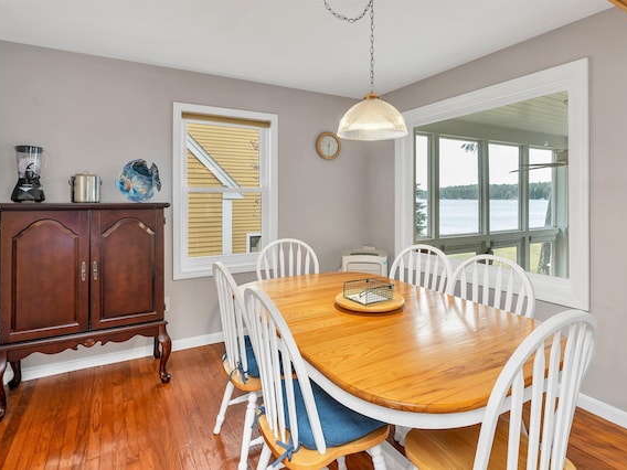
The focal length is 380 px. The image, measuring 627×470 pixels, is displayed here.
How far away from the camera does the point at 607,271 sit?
7.32ft

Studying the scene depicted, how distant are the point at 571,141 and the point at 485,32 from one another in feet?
3.02

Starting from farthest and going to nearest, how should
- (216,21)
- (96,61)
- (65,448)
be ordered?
(96,61), (216,21), (65,448)

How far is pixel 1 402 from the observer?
2.29 metres

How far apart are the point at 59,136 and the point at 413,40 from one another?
8.78 feet

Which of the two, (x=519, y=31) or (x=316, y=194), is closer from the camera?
(x=519, y=31)

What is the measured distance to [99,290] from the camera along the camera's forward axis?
258 cm

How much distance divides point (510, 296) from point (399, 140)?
2.18m

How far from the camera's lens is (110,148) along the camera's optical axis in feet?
9.90

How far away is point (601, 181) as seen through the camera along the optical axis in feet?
7.38

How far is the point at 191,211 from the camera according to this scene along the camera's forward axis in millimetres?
3445

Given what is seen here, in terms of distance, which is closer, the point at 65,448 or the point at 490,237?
the point at 65,448

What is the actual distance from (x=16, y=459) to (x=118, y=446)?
1.56 ft

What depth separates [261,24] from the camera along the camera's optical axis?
95.9 inches

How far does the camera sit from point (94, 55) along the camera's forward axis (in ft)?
9.67

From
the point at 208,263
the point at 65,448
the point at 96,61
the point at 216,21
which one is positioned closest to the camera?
the point at 65,448

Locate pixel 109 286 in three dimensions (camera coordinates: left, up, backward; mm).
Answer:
(1389, -351, -2615)

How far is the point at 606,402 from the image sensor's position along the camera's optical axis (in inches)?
88.6

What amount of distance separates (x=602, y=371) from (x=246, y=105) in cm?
340

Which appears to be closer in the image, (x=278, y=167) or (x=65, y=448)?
(x=65, y=448)

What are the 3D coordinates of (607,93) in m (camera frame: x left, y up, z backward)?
(-1.75, 0.84, -2.20)

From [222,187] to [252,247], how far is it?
66cm

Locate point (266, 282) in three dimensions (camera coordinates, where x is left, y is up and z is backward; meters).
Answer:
(0.31, -0.32, -2.51)
